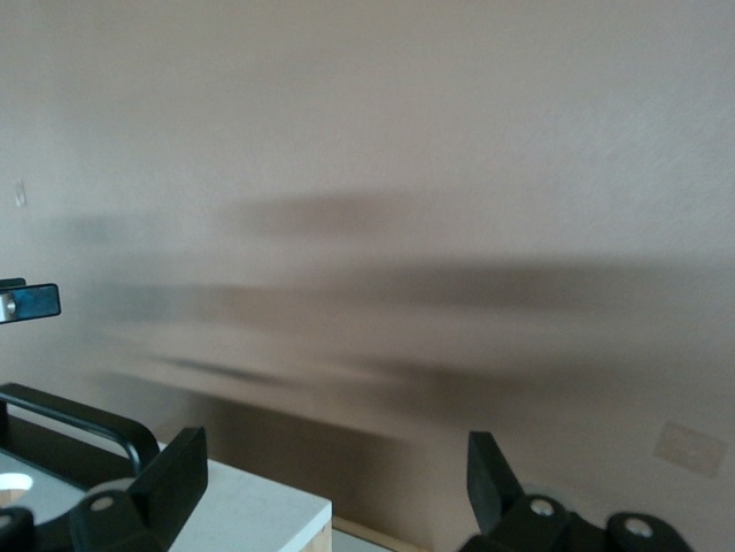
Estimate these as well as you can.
What depth does the camera see the can at (cm)? A rough figure will do.
Answer:
can not found
What is the distance between the point at column 656, row 96 and the point at column 479, row 476, measured point to point (cm)? A rough figure will do.
Answer:
22
How far does the handle lie from the point of view of this shot (cm)? A rough figure will do.
Answer:
24
